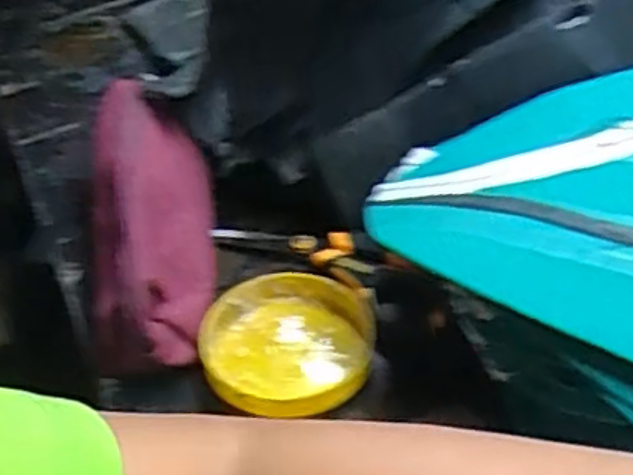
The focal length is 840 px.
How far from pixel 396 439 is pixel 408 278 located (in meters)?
0.216

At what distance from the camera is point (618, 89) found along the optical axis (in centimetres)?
45.4

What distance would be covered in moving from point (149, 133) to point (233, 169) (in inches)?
2.34

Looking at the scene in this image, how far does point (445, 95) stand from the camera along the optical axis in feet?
1.640

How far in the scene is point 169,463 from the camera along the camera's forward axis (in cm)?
27.6

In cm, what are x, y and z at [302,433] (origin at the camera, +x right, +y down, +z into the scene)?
(-0.5, 6.9, 29.4)

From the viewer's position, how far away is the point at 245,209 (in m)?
0.567

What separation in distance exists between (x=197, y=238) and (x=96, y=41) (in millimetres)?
389

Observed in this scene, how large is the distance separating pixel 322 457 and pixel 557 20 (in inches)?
12.49

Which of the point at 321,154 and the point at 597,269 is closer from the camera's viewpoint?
the point at 597,269

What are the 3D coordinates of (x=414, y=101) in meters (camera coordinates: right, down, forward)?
(0.058, -0.081, 0.503)

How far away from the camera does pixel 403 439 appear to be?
0.288 m

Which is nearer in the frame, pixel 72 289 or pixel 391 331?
pixel 391 331

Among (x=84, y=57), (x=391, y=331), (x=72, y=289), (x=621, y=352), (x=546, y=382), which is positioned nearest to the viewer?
(x=621, y=352)

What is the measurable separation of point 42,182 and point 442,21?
0.335 m

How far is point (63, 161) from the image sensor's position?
0.677m

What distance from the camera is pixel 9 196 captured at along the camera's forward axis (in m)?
1.071

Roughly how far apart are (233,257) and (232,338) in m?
0.081

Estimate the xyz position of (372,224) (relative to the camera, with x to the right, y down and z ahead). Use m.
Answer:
(0.028, -0.007, 0.430)

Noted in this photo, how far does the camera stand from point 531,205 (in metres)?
0.411

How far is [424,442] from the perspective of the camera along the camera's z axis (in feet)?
0.942

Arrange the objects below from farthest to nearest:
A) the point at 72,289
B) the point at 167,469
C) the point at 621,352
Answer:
1. the point at 72,289
2. the point at 621,352
3. the point at 167,469

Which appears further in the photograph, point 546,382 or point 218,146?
point 218,146
